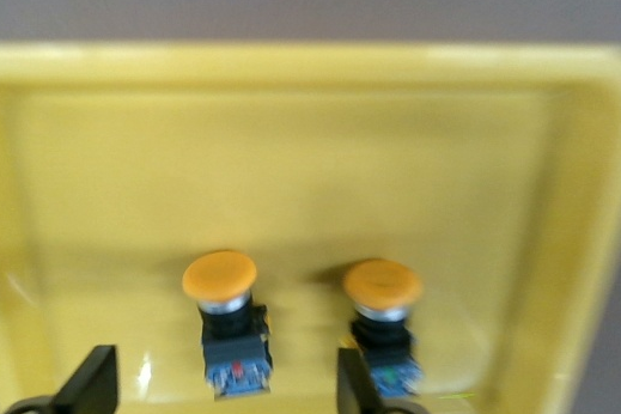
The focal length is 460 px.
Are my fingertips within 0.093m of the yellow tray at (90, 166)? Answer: No
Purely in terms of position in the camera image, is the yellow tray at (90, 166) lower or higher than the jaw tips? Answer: Higher
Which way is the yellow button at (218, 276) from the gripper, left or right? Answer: Left
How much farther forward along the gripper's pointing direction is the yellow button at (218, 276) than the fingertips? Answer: 0.076m
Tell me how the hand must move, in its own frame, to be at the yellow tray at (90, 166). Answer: Left: 0.076m, up: 0.067m, forward: 0.080m
